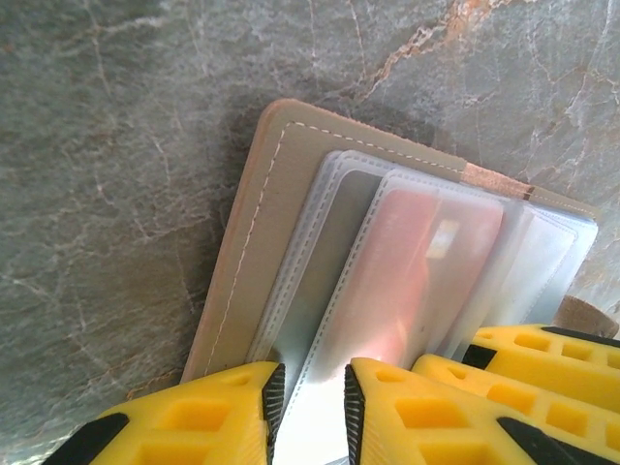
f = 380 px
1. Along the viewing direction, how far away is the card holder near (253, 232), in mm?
77 mm
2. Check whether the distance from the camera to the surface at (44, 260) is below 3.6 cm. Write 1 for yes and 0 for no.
0
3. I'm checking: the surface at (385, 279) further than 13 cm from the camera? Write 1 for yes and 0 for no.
0
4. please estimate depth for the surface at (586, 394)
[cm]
10.8 cm
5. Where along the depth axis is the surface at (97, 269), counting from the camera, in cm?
6.8 cm
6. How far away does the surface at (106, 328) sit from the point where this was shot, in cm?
7.3 cm
